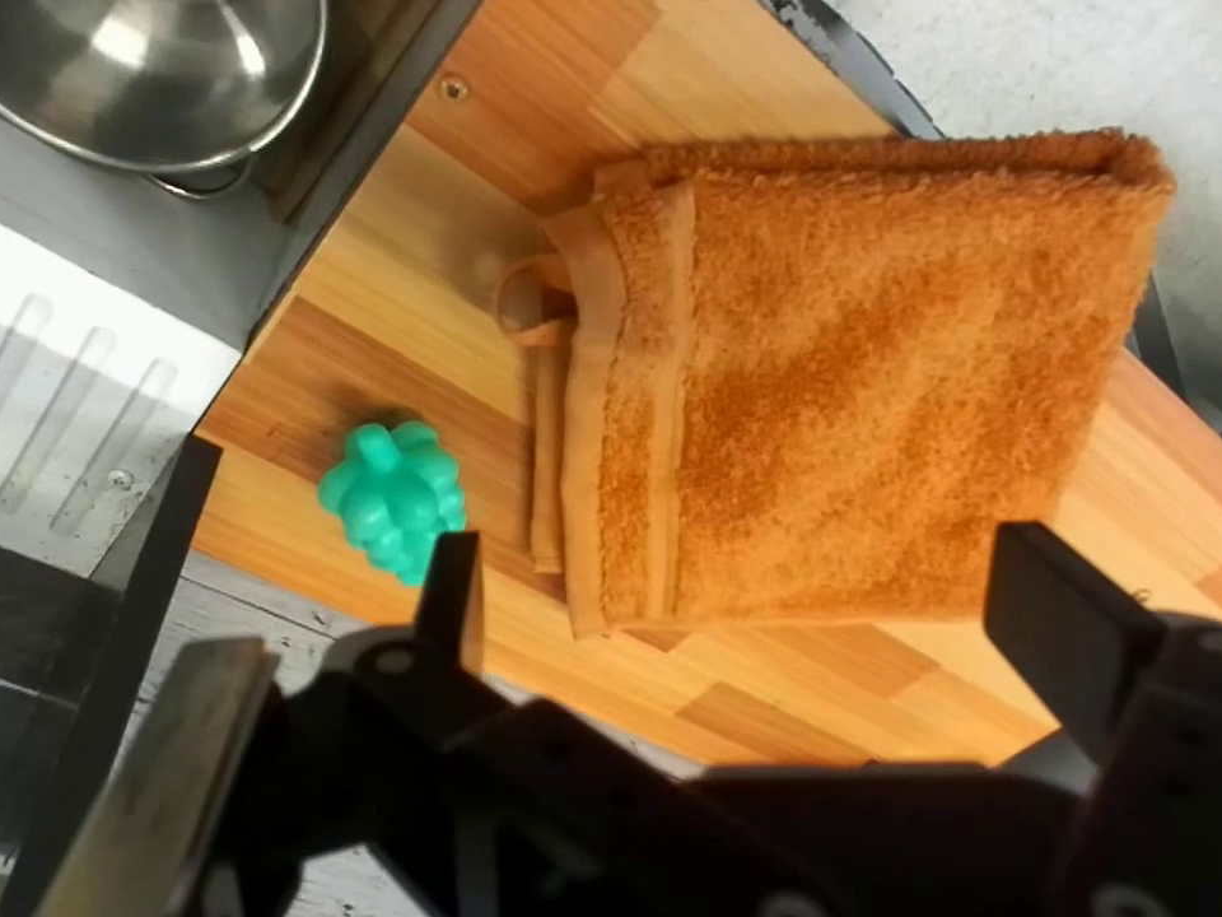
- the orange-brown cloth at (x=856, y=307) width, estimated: 6.4 inches
